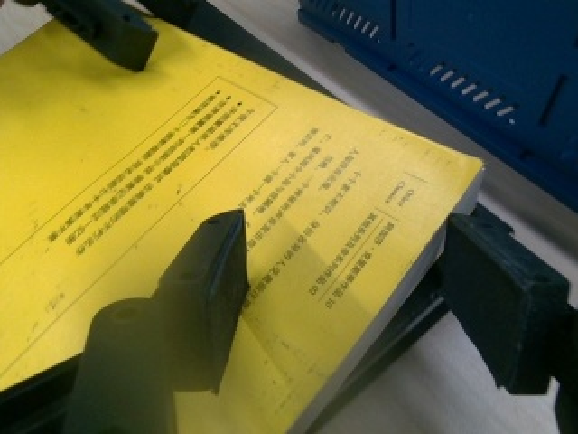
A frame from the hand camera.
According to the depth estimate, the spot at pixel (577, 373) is 62 millimetres from the camera.
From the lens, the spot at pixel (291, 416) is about 81 millimetres away.
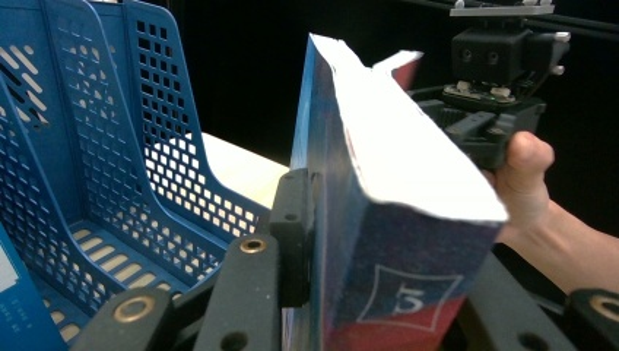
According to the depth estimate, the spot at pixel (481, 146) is 173 millimetres from the camera.
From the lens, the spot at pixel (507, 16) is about 195 millimetres away.
